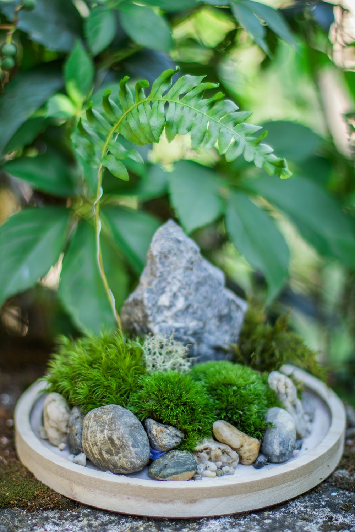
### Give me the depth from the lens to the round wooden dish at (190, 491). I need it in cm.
The round wooden dish at (190, 491) is at a depth of 33.2 cm.

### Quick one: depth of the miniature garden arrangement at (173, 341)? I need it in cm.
Looking through the camera, the miniature garden arrangement at (173, 341) is about 40.7 cm away.

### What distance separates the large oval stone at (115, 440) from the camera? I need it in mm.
The camera is separated from the large oval stone at (115, 440) by 344 mm.

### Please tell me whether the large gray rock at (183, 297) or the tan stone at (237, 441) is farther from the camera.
Of the large gray rock at (183, 297) and the tan stone at (237, 441), the one sitting further away is the large gray rock.

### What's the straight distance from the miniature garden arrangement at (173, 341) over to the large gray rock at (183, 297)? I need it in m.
Going straight from the miniature garden arrangement at (173, 341) to the large gray rock at (183, 297) covers 0.031 m.

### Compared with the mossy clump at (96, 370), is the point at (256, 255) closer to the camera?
no

